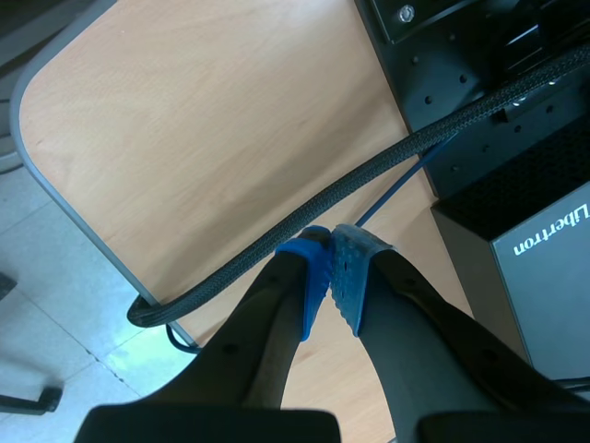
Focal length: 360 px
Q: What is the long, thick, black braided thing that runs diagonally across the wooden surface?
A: A cable in a braided sleeve
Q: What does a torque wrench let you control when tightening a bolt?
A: How much torque is applied
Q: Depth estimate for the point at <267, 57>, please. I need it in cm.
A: 24 centimetres
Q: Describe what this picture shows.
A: A gripper with blue fingertips is seen from above a light wood tabletop, with a black braided cable running across it, dark equipment including a box marked "Libertron" on the right, and a pale tiled floor at the lower left.
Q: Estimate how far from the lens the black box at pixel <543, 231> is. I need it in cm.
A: 24 centimetres
